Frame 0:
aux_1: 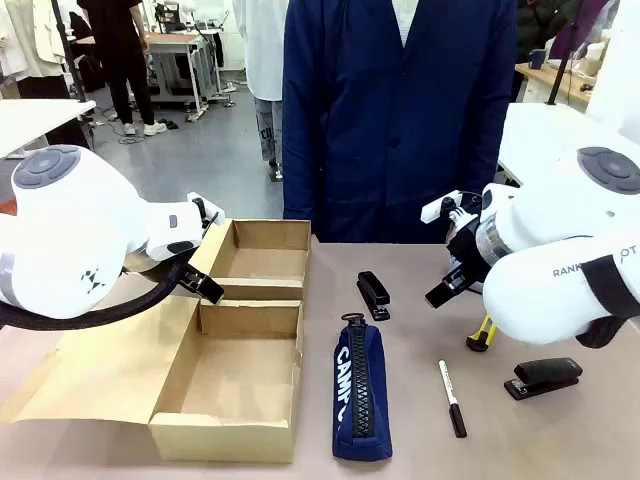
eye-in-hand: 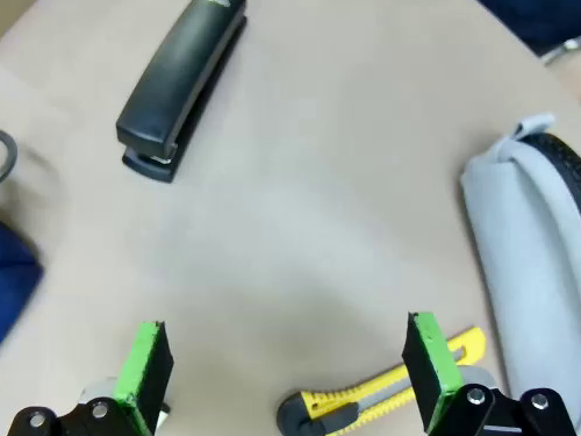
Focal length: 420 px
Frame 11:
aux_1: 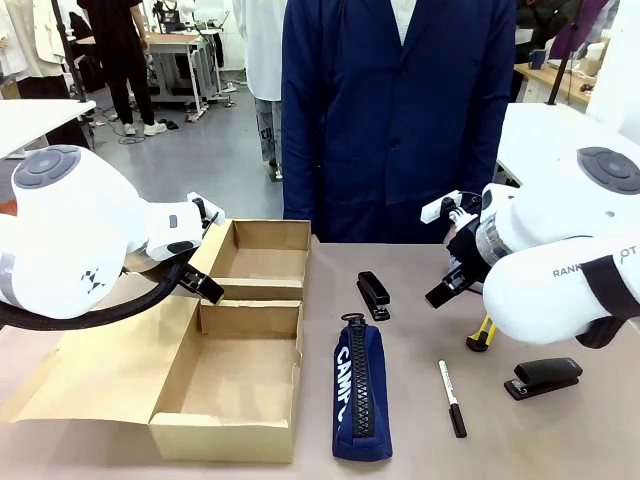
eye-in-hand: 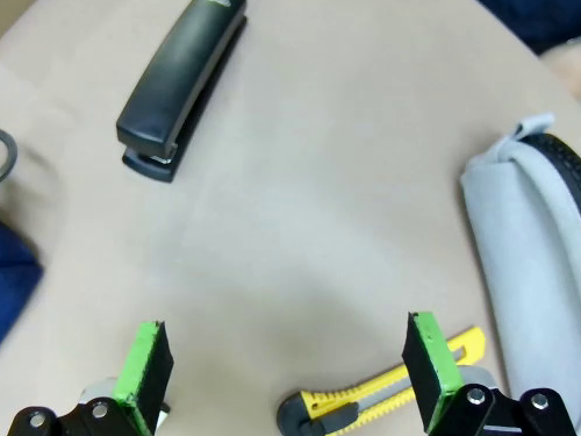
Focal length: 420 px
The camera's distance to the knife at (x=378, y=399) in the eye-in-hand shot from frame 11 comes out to 24.8 centimetres.
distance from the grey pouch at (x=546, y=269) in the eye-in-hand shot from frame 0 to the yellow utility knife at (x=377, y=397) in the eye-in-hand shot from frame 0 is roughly 13.0 centimetres
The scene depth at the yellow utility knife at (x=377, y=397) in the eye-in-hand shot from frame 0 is 24.8 centimetres.
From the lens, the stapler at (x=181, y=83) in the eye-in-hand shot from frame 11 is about 20.2 centimetres away.
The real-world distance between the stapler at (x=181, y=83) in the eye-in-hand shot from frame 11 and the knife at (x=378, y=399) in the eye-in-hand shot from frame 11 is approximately 21.9 centimetres.
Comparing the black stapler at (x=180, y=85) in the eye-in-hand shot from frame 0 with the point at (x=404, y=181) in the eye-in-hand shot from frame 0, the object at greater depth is the point at (x=404, y=181) in the eye-in-hand shot from frame 0.
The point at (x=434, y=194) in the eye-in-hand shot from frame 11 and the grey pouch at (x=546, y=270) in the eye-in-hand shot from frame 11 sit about 8.9 centimetres from each other.
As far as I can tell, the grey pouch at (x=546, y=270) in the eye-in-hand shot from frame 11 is 21.8 centimetres from the camera.
